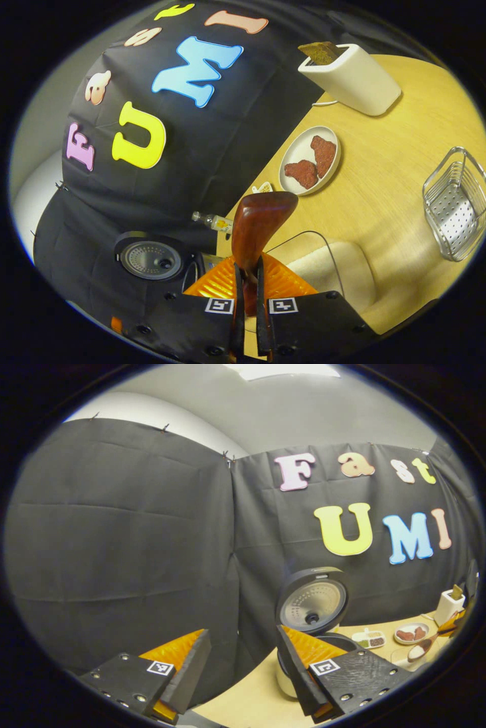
Query: Estimate how far from the lens the small bottle at (213,221) is.
Result: 59.4 cm
Query: Estimate how far from the lens point (362,224) is.
Result: 21.3 cm
Query: Estimate how far from the lens the white toaster at (352,78) is.
Result: 17.2 cm
Query: Estimate how far from the lens the cooker lid at (149,259) is.
Result: 38.5 cm
Query: Estimate how far from the lens the white plate at (310,159) is.
Result: 42.0 cm
Query: Estimate how far from the lens the wooden spoon at (257,228) is.
Result: 8.4 cm
Query: depth of point (255,109)
Result: 62.3 cm
Query: For this image, is the camera closer to point (329,196) or not, when compared with point (277,129)? (yes/no)
Result: yes
